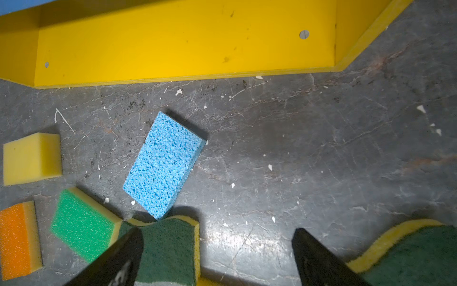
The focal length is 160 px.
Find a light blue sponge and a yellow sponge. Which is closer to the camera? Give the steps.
Light blue sponge: at (172, 148), depth: about 21.5 cm
Yellow sponge: at (32, 161), depth: about 26.5 cm
Compare the depths: 21.5 < 26.5
Answer: light blue sponge
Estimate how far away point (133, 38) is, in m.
0.241
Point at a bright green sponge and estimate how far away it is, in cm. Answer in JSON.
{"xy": [86, 225], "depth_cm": 24.0}
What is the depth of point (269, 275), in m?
0.187
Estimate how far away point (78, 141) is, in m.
0.280
